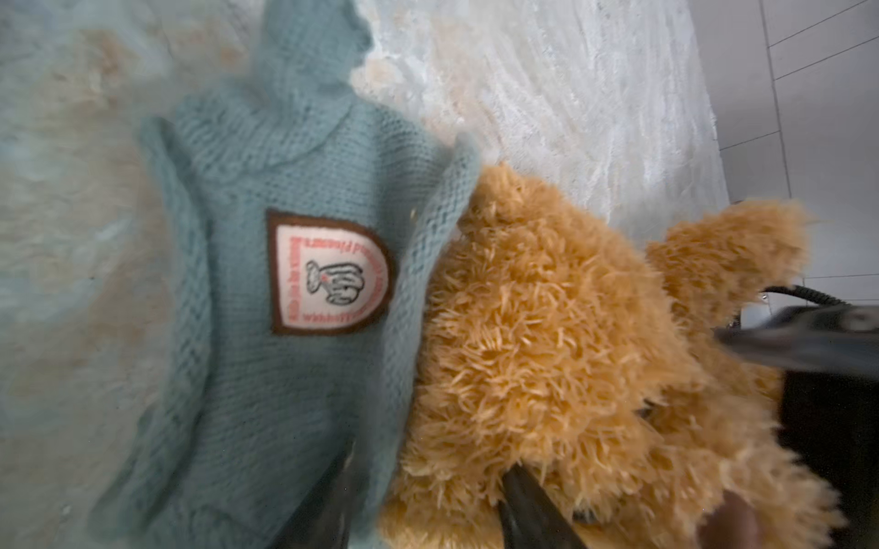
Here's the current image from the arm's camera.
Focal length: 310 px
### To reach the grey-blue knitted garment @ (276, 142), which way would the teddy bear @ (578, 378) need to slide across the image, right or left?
left

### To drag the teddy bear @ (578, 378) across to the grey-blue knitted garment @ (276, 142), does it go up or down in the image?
up

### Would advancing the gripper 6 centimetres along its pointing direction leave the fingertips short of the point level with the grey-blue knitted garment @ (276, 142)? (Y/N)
N

